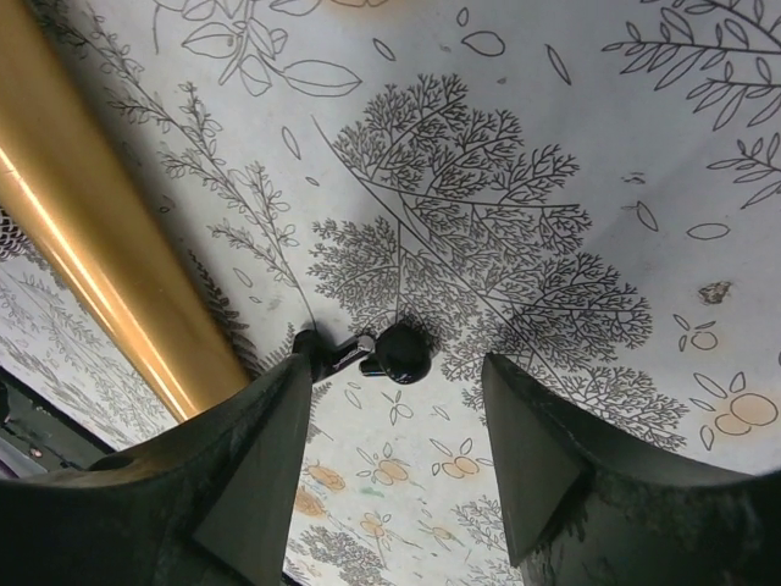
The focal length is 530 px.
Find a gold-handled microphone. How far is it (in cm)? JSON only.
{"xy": [59, 182], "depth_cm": 14.1}
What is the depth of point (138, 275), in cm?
16.2
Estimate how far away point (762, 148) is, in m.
0.096
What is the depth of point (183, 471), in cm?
6.7
